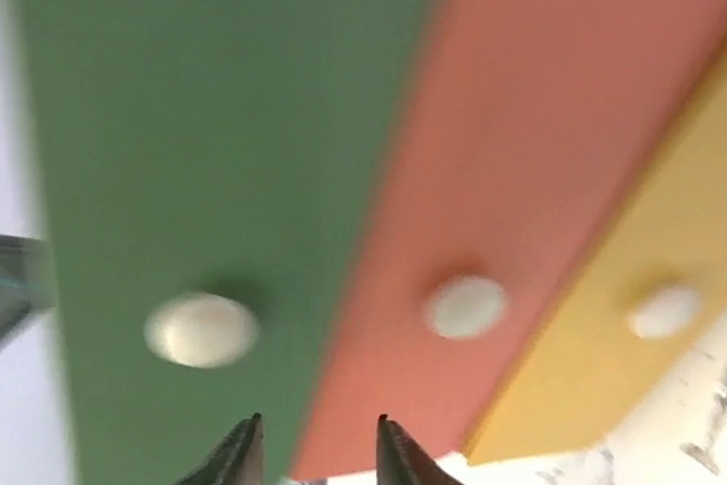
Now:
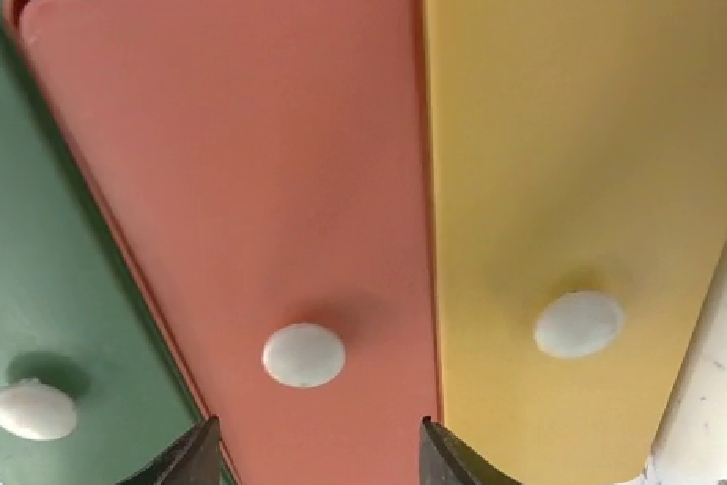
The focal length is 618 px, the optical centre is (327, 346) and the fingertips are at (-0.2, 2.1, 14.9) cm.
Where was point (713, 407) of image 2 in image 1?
[692, 392]
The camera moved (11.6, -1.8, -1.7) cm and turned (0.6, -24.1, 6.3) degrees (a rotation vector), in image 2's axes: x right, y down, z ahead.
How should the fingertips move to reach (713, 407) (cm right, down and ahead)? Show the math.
In image 1: (692, 392)
Lens distortion: small
Corrected for the turn = (692, 392) rotated by (-0.6, 24.1, -6.3) degrees = (1205, 343)
Parallax in x = 1205 − 713 = 492 px
Pixels from centre = 1205 − 327 = 878 px
Depth = (focal length × move right − pixels from centre × move ahead) / parallax = (618 × 11.6 − 878 × (-1.7)) / 492 = (7168.8 − (-1492.6)) / 492 = 8661.4 / 492 = 17.6 cm
Right of the camera = (x − centre x) × depth / focal length = (713 − 327) × 17.6 / 618 = 11.0 cm
Down from the camera = (y − centre y) × depth / focal length = (407 − 346) × 17.6 / 618 = 1.7 cm
From the fingertips = (right, down, depth) − fingertips = (11.0, 1.7, 17.6) − (-0.2, 2.1, 14.9) = (11.2, -0.4, 2.7) cm
If I closed now, would that point be between the fingertips? no
